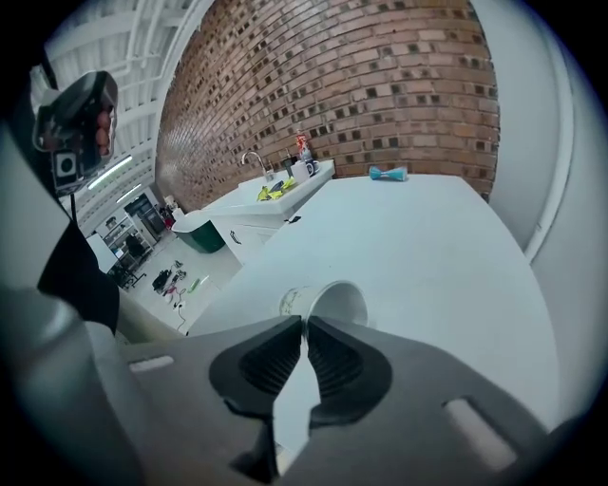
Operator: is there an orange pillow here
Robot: No
Operator: What is the distance between the camera and the spot at pixel 411,180?
Robot: Somewhere near 0.439m.
Operator: Does the white table at 428,248 lie farther from the camera than the spot at pixel 215,232?
Robot: No
Operator: What is the distance between the spot at pixel 332,328 and the spot at pixel 191,255, measured point to point?
Robot: Close to 3.176m.
